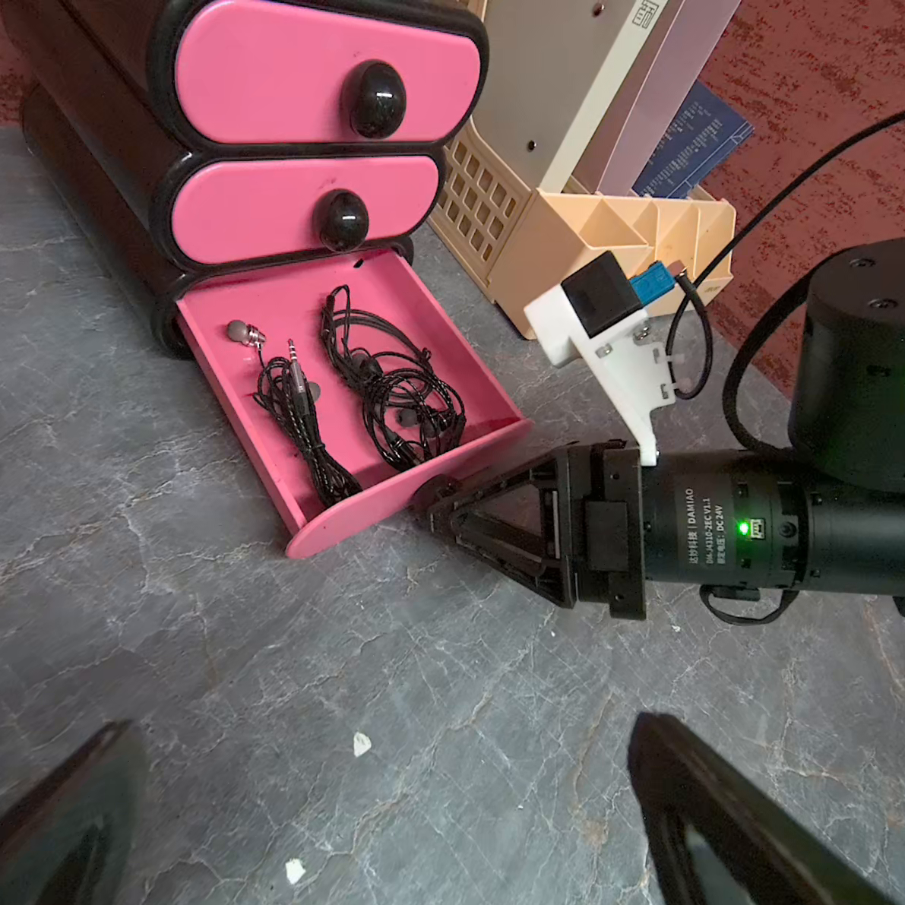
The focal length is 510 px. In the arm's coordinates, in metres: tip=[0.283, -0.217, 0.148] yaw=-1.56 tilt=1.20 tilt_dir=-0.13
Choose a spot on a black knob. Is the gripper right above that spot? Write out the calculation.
Black knob: at (377, 90)
Going straight down, the gripper lands at: (267, 833)
Gap right in the picture ≈ -0.012 m (as if seen from straight overhead; perspective puts the point's pixel right of the landing spot)
Gap up in the picture ≈ 0.244 m
Picture right, in the arm's axes = (cos(yaw), sin(yaw)) = (cos(-1.56), sin(-1.56)) = (0.011, -1.000)
Picture up, in the arm's axes = (-sin(yaw), cos(yaw)) = (1.000, 0.011)
Move = gap right × picture right + gap up × picture up = -0.012 × (0.011, -1.000) + 0.244 × (1.000, 0.011) = (0.244, 0.015) m
New position = tip + move = (0.283, -0.217) + (0.244, 0.015) = (0.527, -0.202) m
Length of the move = √(0.244² + 0.015²) = 0.244 m
Lined up (within 0.02 m)? 0.244 ≥ 0.02, so no
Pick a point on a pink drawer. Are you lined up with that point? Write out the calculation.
Pink drawer: at (276, 299)
Going straight down, the gripper lands at: (267, 833)
Gap right in the picture ≈ -0.039 m
Gap up in the picture ≈ 0.278 m
Picture right, in the arm's axes = (cos(yaw), sin(yaw)) = (cos(-1.56), sin(-1.56)) = (0.011, -1.000)
Picture up, in the arm's axes = (-sin(yaw), cos(yaw)) = (1.000, 0.011)
Move = gap right × picture right + gap up × picture up = -0.039 × (0.011, -1.000) + 0.278 × (1.000, 0.011) = (0.278, 0.042) m
New position = tip + move = (0.283, -0.217) + (0.278, 0.042) = (0.561, -0.175) m
Length of the move = √(0.278² + 0.042²) = 0.281 m
Lined up (within 0.02 m)? 0.281 ≥ 0.02, so no
